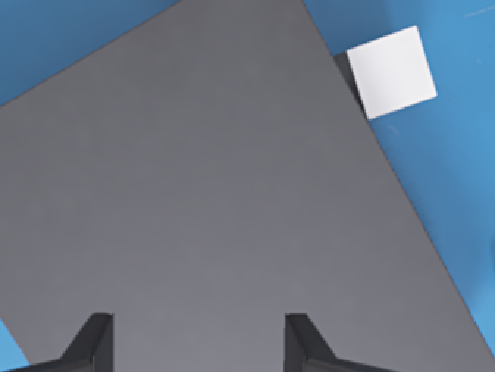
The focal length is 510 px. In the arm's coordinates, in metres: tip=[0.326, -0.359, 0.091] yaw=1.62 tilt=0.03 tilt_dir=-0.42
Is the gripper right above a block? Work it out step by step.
Block: at (387, 72)
Where the gripper would land: (202, 272)
Error right in the image ≈ 0.086 m
Error up in the image ≈ 0.090 m
Image right, in the arm's axes = (cos(yaw), sin(yaw)) = (cos(1.62), sin(1.62)) = (-0.049, 0.999)
Image up, in the arm's axes = (-sin(yaw), cos(yaw)) = (-0.999, -0.049)
Move = error right · image right + error up · image up = 0.086 · (-0.049, 0.999) + 0.090 · (-0.999, -0.049) = (-0.094, 0.082) m
New position = tip + move = (0.326, -0.359) + (-0.094, 0.082) = (0.232, -0.277) m
Length of the move = √((-0.094)² + 0.082²) = 0.125 m
Lined up (within 0.02 m)? 0.125 ≥ 0.02, so no
